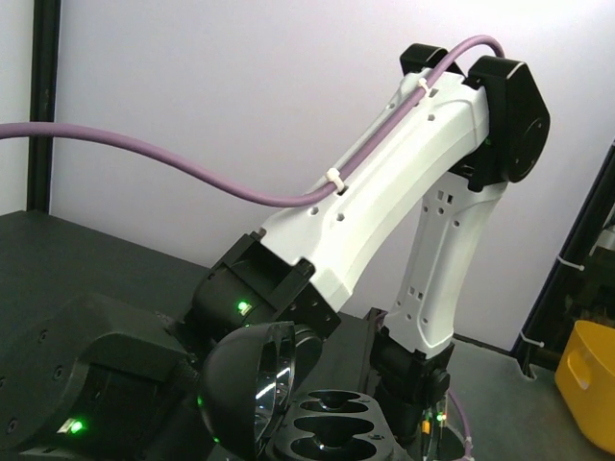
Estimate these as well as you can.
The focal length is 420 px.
Now determine: the surface at [4, 401] or the surface at [24, 157], which is farther from the camera? The surface at [24, 157].
How far apart, point to point, are the surface at [521, 253] and the surface at [132, 204] in cm? No need to be exact. Roughly 74 cm.
How far is the surface at [13, 108] away from the surface at [24, 157] in cm? No need to be exact. Roughly 10 cm.
How far back from the surface at [521, 253] is the surface at [132, 204] along the optical axis in cm? No need to be exact. Roughly 13 cm.
Would you say the surface at [125, 320] is behind the surface at [13, 108], depth-wise, from the camera's view? Yes or no? No.
how far away is the surface at [113, 119] from the camera in this shot
[cm] No need to be exact. Roughly 81 cm.
Find the distance between the surface at [113, 119] and the surface at [4, 401]. [cm] No need to be exact. Roughly 73 cm.
